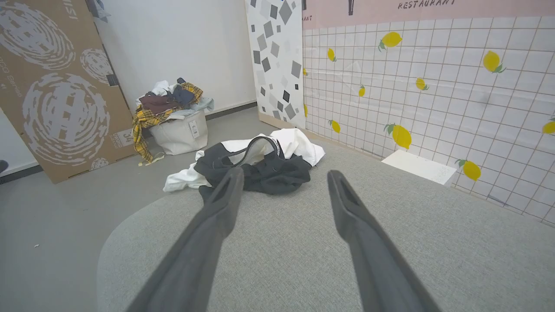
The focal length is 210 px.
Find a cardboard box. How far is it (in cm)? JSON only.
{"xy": [62, 103], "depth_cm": 115.8}
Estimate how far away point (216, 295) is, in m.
0.235
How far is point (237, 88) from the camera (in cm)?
197.7
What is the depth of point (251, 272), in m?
0.250
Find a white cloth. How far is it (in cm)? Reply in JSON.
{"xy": [293, 141], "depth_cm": 42.1}
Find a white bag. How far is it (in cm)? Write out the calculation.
Pixel: (180, 134)
Opposite edges: (158, 143), (207, 127)
Size in pixels = √((207 − 158)² + (143 − 127)²) = 52 px
Real size ≈ 33.0 cm
Depth = focal length × real size / size in pixels = 210 × 33.0 / 52 = 133.3 cm
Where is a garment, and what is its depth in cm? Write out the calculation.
Pixel: (276, 174)
Opposite edges: (196, 171), (306, 162)
Size in pixels = √((306 − 196)² + (171 − 162)²) = 110 px
Real size ≈ 19.7 cm
Depth = focal length × real size / size in pixels = 210 × 19.7 / 110 = 37.6 cm
